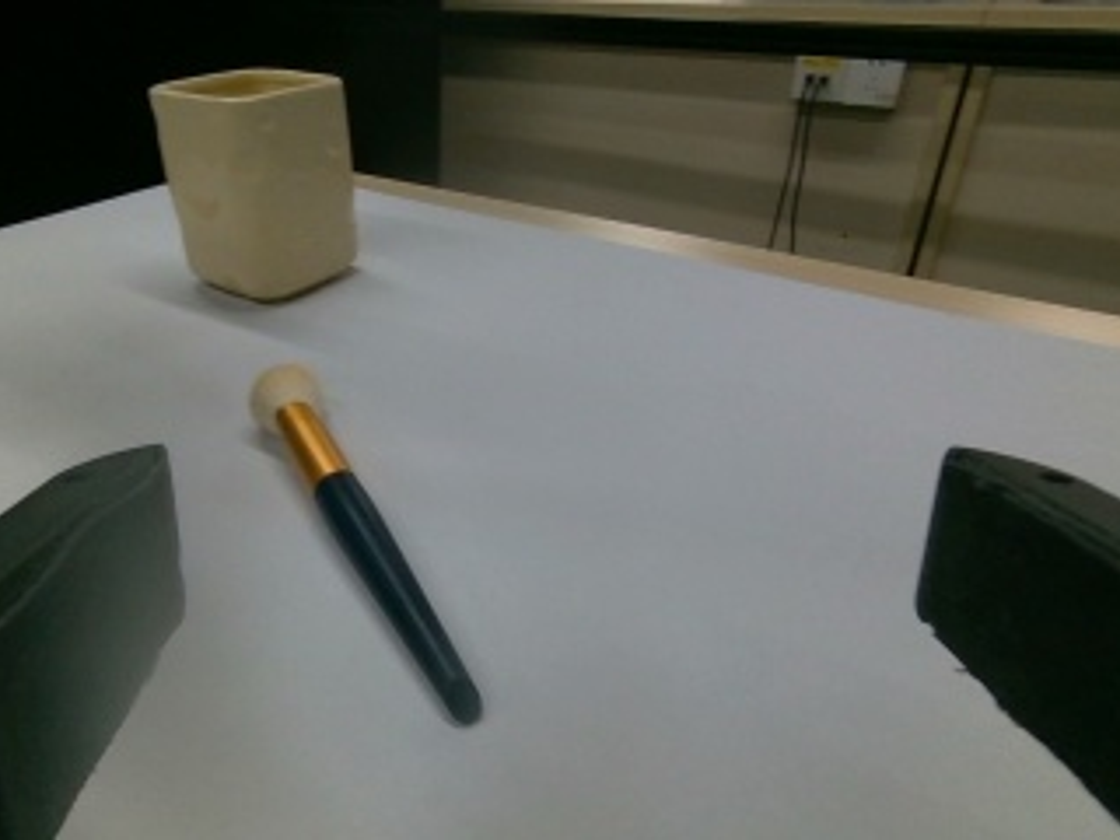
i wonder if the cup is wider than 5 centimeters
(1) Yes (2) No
1
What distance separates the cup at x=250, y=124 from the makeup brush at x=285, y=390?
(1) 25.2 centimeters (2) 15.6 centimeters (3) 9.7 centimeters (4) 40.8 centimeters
2
